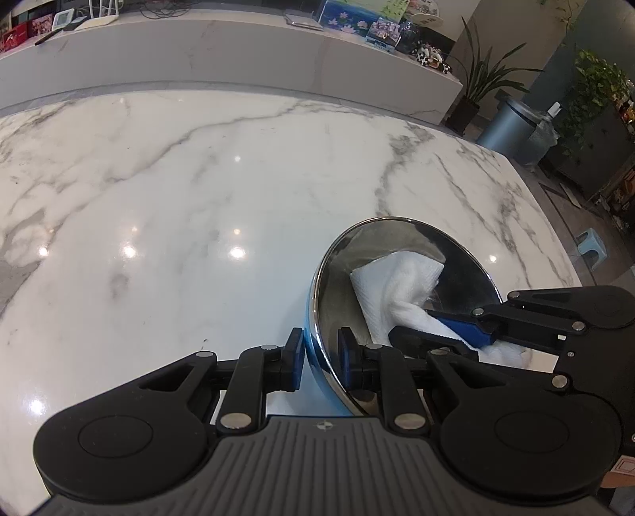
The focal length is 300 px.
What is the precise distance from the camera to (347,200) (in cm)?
27.5

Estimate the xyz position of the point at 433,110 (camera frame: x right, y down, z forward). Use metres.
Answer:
(0.596, -0.828, 1.366)

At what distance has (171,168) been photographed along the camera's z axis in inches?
9.11

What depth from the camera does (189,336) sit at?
167 mm

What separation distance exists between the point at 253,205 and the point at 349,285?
0.112m

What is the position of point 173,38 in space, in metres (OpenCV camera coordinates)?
(-0.598, -0.899, 0.807)

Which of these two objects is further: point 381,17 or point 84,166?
point 381,17

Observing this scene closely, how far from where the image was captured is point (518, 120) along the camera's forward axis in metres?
1.259

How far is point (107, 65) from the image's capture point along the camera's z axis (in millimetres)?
772

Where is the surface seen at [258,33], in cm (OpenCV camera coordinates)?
(-26.1, -92.3, 90.0)

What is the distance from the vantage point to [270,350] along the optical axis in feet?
0.349

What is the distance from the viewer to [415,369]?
0.301 feet

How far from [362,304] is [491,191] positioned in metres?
0.350

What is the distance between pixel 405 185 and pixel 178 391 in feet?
1.020

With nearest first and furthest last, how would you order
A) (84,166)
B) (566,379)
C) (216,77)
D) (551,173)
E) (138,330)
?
(566,379) → (138,330) → (84,166) → (216,77) → (551,173)

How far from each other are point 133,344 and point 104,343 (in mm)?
21

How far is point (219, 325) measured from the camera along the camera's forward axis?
6.99 inches

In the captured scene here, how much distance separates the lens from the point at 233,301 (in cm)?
18.9

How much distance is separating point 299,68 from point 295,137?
3.437 ft

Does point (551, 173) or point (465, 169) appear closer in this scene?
point (465, 169)

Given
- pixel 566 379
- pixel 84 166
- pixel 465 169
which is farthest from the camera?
pixel 465 169

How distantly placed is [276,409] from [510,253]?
0.331m

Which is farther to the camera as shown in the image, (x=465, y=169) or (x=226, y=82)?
(x=226, y=82)
